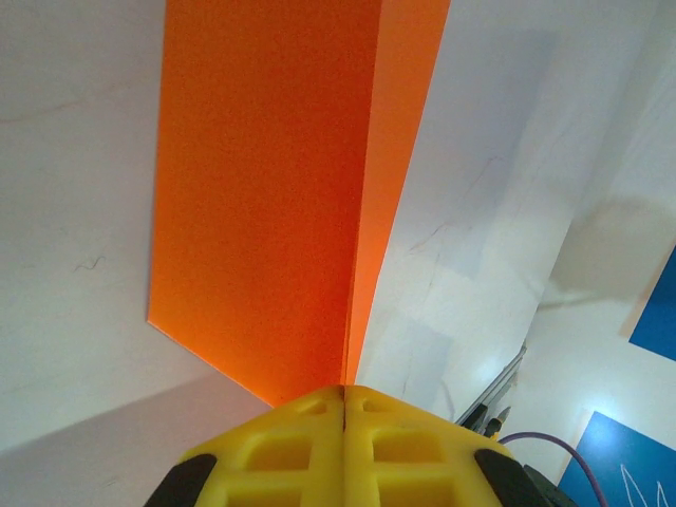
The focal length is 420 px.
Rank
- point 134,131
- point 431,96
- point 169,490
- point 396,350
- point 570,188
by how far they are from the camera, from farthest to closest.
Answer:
point 570,188, point 396,350, point 431,96, point 134,131, point 169,490

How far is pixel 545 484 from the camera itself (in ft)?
1.325

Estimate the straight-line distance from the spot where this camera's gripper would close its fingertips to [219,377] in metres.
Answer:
0.048

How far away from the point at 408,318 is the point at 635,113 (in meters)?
0.566

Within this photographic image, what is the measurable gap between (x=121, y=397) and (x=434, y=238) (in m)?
0.159

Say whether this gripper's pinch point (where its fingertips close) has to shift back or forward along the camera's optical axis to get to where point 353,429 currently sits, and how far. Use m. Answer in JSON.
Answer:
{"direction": "back", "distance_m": 0.023}

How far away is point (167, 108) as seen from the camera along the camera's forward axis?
0.082m

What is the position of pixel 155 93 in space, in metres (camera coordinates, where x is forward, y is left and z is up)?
(0.080, 0.036, 0.031)

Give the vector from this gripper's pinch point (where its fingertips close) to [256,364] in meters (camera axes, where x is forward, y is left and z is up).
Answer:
(0.010, 0.022, 0.007)

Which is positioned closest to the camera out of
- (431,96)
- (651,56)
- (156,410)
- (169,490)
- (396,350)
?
(169,490)

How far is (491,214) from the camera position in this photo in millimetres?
276

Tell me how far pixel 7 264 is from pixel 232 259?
0.040 metres

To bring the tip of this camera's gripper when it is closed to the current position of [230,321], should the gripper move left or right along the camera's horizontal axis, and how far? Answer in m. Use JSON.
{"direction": "left", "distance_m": 0.027}

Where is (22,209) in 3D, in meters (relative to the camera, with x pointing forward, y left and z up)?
(0.070, 0.054, 0.007)

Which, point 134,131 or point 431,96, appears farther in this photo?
point 431,96

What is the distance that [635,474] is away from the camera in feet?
2.061

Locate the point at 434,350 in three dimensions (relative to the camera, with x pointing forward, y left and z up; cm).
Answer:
(28.5, -6.6, -6.7)

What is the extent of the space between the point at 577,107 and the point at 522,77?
6.71 inches

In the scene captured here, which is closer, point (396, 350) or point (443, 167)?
point (443, 167)

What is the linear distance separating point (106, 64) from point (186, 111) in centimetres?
1.5

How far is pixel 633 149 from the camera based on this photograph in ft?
1.911

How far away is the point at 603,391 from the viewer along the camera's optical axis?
64.1 cm

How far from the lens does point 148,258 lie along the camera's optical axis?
0.092 metres

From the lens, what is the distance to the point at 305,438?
7.1 centimetres

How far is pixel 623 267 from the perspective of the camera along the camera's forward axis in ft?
1.988

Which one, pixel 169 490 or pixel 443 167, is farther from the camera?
pixel 443 167

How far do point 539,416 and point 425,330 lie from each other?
0.586 m
